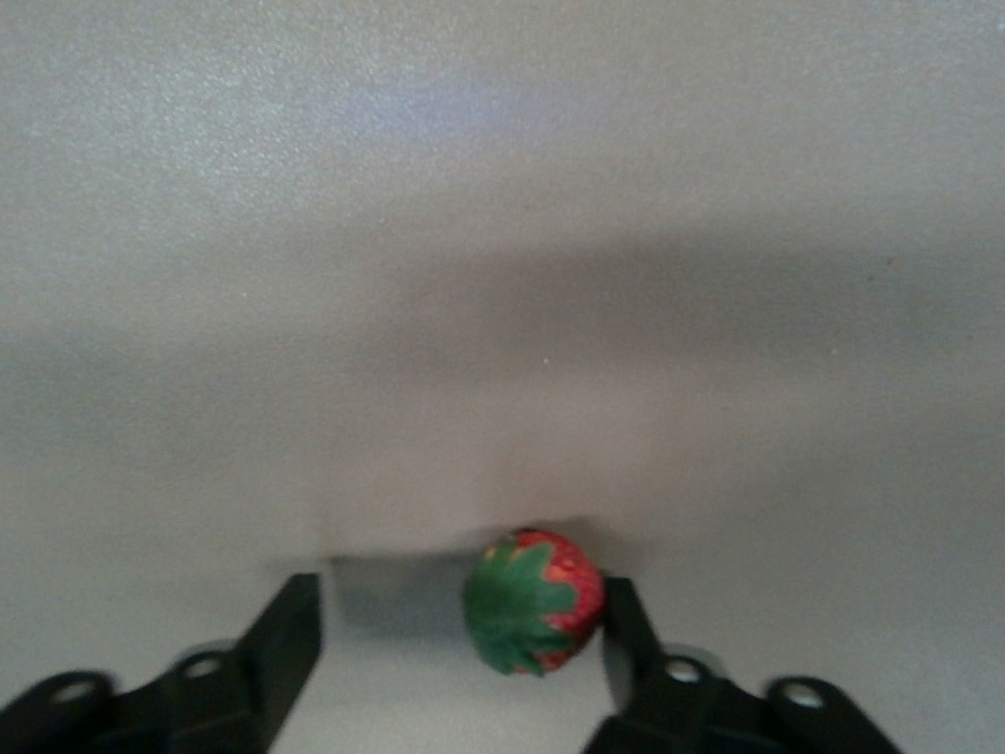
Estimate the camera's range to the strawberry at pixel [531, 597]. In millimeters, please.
132 mm.
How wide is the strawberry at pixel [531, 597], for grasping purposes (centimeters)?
3.3 cm.
